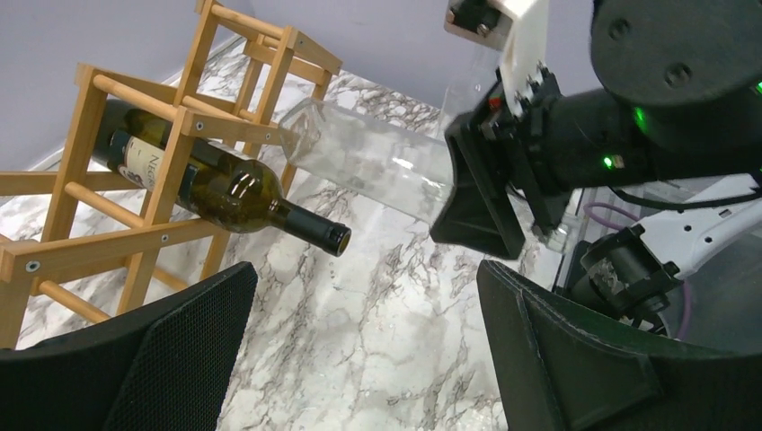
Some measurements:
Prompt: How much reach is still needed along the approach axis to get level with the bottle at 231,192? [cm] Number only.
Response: 16.7

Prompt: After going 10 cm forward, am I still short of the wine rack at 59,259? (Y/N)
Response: N

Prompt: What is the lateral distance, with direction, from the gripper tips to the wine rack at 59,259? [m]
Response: left by 0.211

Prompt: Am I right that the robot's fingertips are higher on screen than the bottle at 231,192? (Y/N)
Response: N

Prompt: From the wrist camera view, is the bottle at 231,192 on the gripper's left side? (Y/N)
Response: Y

